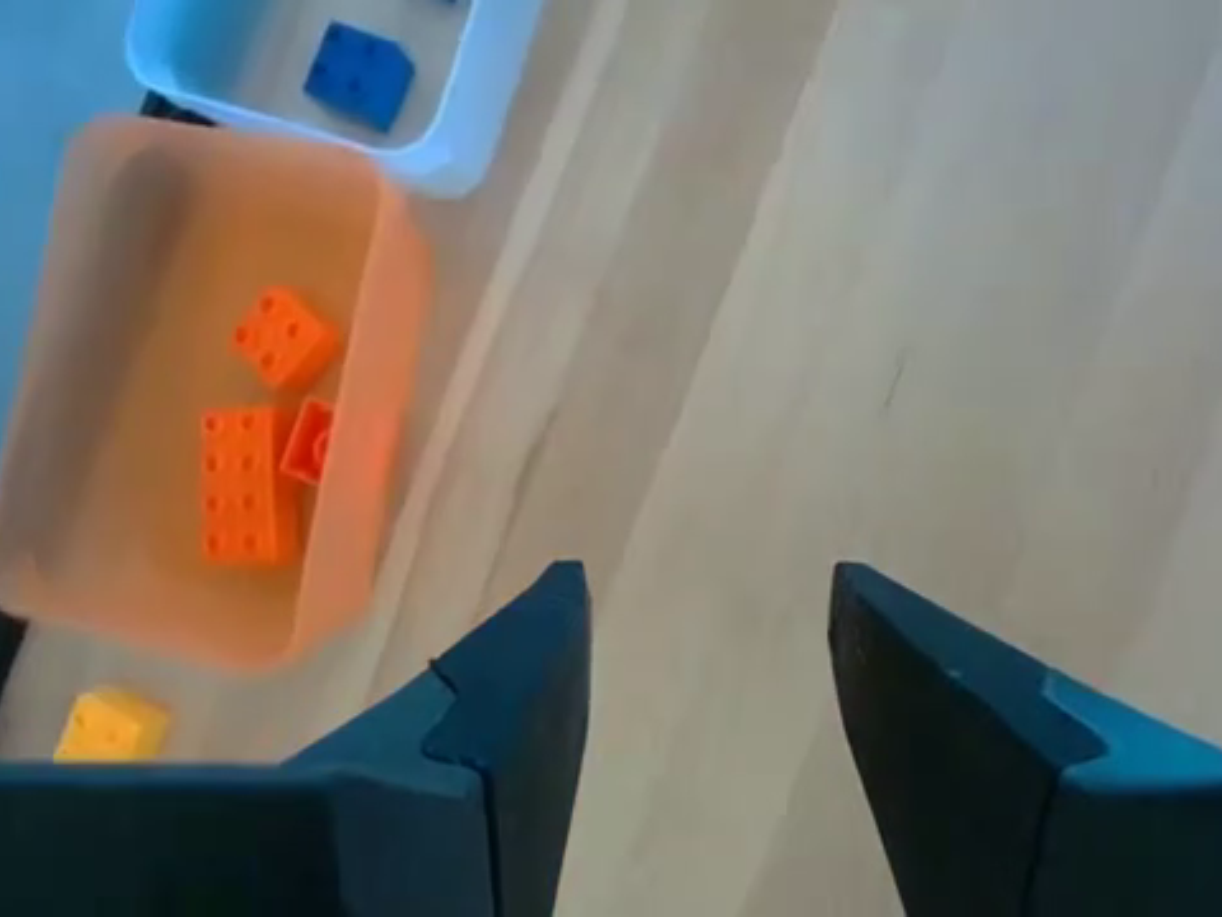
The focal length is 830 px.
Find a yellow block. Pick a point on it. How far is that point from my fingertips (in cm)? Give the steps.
Where the fingertips would meet: at (707, 613), depth ≈ 11.0 cm
Yellow block: at (110, 727), depth ≈ 35.1 cm
Forward = object depth - fingertip depth = 35.1 - 11.0 = 24.1 cm
Right of the fingertips ≈ -23.4 cm
Down from the fingertips ≈ 9.2 cm
Distance = √(forward² + right² + down²) = √(24.1² + (-23.4)² + 9.2²) = 34.8 cm
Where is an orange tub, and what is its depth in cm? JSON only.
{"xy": [192, 383], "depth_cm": 36.6}
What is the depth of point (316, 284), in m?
0.357
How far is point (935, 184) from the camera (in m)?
0.324
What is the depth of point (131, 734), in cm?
34.9
